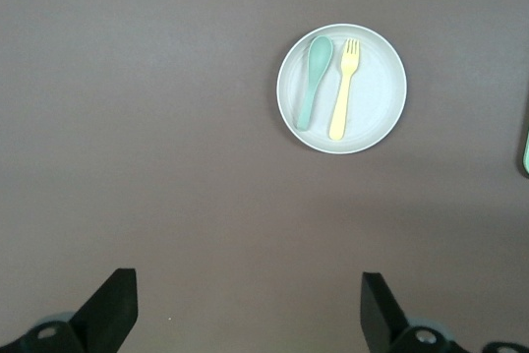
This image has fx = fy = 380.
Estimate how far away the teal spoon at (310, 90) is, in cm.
58.4
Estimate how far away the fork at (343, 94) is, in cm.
59.4
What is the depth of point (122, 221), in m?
0.662
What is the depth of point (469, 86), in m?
0.605
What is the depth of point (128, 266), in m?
0.674
